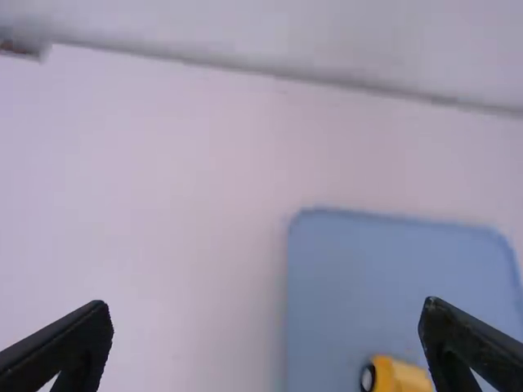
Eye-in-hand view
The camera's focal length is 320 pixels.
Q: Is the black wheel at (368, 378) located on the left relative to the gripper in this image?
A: no
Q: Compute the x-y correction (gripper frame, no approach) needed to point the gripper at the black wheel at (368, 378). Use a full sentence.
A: To line the gripper up with the black wheel at (368, 378) in its own frame, it should move 100 millimetres right and 216 millimetres down.
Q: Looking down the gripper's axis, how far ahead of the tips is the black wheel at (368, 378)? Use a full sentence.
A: In the gripper's forward direction, the gap from the tips to the black wheel at (368, 378) measures 130 millimetres.
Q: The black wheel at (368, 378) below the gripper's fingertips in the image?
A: Yes.
